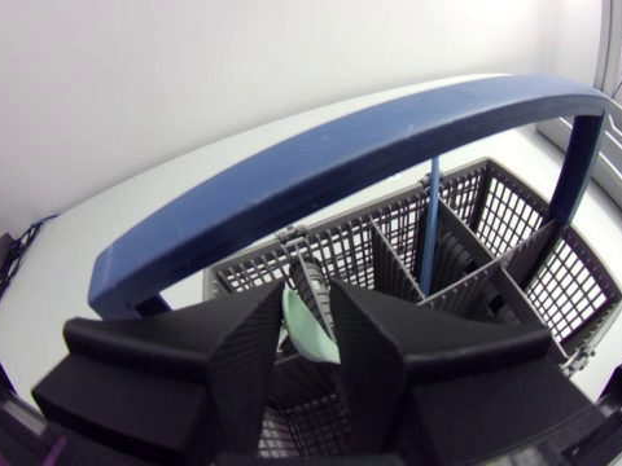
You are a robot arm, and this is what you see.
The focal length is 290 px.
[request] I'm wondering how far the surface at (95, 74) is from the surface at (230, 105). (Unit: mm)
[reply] 284 millimetres
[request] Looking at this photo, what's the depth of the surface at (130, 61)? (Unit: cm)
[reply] 38.7 centimetres
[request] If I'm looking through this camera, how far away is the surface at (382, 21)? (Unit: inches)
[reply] 18.2 inches
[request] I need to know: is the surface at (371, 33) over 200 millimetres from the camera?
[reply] yes
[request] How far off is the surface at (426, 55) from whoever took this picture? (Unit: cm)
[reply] 53.3 centimetres
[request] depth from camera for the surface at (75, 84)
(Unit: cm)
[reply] 36.8 centimetres
